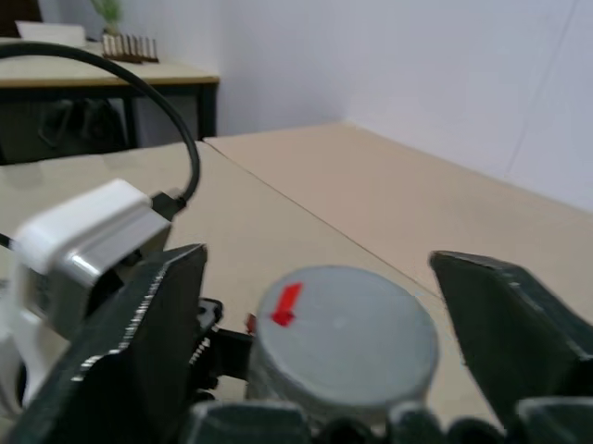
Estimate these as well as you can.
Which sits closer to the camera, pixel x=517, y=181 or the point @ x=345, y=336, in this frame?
When pixel x=517, y=181 and the point @ x=345, y=336 are compared by distance to the camera, the closer is the point @ x=345, y=336.

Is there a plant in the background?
Yes, at the top left.

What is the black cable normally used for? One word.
Connection

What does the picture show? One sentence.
A round grey-topped object with a red mark sits between two dark gripper fingers, with a table, a white wall and a cabled device in view.

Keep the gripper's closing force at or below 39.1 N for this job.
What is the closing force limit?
The closing force limit is 39.1 N.

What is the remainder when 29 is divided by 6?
The remainder is 5.

